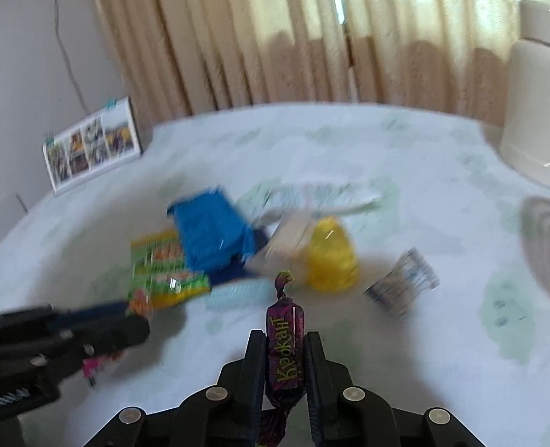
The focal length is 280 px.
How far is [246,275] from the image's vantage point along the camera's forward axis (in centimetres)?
17.7

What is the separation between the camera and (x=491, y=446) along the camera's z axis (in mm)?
74

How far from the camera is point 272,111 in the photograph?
0.498 meters

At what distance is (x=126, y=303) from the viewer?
158mm

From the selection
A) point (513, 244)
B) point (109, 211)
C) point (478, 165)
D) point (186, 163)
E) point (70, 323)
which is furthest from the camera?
point (186, 163)

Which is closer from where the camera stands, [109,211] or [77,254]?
[77,254]

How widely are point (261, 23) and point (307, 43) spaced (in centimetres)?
20.6

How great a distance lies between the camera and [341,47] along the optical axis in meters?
0.730

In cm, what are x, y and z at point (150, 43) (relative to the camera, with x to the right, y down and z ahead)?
(-51.8, -78.1, 94.0)

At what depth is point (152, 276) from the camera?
19.5cm

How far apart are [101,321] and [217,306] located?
0.085m

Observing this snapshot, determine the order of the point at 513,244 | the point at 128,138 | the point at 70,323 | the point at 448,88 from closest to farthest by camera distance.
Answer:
the point at 70,323
the point at 513,244
the point at 128,138
the point at 448,88

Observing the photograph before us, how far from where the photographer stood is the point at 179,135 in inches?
23.03

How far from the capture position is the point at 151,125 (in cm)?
127.9

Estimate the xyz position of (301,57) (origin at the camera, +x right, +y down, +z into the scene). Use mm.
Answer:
(78, -529, 785)

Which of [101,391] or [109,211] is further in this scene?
[109,211]

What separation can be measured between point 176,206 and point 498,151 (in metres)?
0.420

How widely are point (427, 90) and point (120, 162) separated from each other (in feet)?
2.933

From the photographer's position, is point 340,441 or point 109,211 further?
point 109,211

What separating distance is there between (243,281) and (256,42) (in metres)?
0.938

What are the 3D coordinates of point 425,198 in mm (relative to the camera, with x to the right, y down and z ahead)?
(144, -28, 246)

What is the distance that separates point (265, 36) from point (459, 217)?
92.0 cm

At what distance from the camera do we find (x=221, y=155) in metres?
0.429
